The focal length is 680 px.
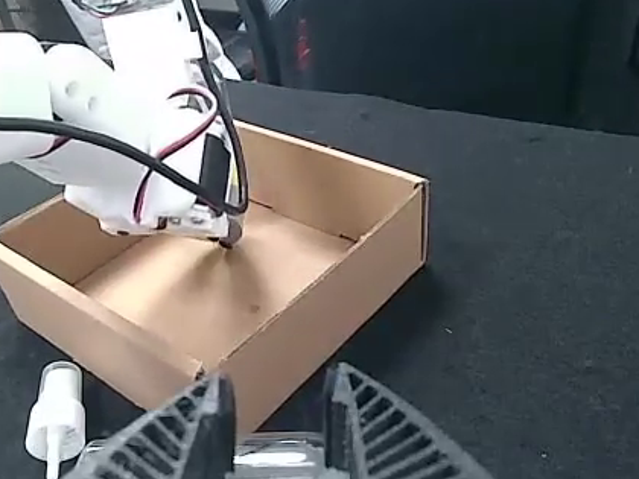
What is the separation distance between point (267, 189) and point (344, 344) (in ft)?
0.423

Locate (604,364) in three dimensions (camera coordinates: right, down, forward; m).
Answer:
(0.122, 0.053, 0.293)

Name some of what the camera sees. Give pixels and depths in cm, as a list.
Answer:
- open brown cardboard box (326, 301): 30.2 cm
- black worktop (566, 301): 32.4 cm

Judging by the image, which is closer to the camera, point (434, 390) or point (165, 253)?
point (434, 390)

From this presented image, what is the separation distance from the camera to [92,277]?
39.3cm

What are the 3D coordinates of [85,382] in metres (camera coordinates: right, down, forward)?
(-0.115, 0.070, 0.331)

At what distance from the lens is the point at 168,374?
273 millimetres

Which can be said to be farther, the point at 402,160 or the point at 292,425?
the point at 402,160

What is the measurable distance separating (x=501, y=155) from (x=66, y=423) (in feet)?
0.954

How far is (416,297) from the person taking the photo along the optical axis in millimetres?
338

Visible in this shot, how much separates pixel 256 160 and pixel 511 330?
0.181 m

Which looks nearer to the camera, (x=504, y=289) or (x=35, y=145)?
(x=35, y=145)

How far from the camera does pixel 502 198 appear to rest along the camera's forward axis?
393 mm

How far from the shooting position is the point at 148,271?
39.3 centimetres

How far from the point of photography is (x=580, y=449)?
263 millimetres

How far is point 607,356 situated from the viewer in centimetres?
29.6

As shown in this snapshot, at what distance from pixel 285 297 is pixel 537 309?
5.00 inches

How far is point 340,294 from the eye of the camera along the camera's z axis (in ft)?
1.009
